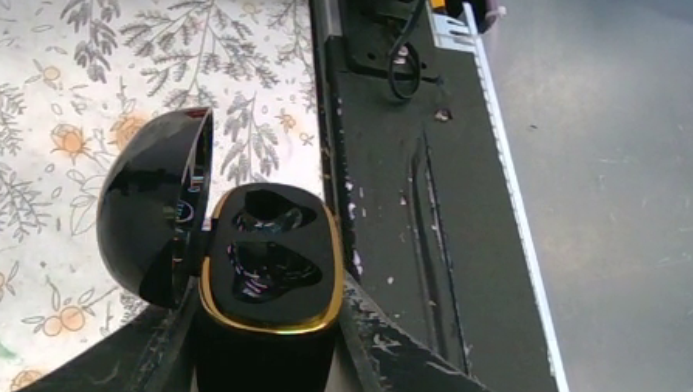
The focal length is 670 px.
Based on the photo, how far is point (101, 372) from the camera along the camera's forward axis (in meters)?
0.083

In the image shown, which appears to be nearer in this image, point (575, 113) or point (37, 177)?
point (37, 177)

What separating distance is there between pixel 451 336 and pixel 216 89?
8.22 inches

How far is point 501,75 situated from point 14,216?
36.4 centimetres

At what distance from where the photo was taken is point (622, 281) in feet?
1.532

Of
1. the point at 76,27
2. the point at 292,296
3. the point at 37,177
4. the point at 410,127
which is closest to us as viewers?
the point at 292,296

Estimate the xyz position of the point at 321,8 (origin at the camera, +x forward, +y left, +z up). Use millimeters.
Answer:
(491, 19, 138)

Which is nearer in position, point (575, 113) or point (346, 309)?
point (346, 309)

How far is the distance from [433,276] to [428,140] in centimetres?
10.0

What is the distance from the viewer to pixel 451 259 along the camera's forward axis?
0.421 m

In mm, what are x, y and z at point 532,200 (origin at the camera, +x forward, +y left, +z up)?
(472, -126, -3)

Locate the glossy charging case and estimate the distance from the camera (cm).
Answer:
(265, 270), 10.8 cm

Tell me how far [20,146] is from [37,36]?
0.261ft

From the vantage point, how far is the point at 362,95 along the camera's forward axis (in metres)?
0.459

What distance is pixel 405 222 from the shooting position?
1.387 ft

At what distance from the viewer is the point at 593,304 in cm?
44.7

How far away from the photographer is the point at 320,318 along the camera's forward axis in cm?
9.9

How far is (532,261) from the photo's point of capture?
44.5 cm
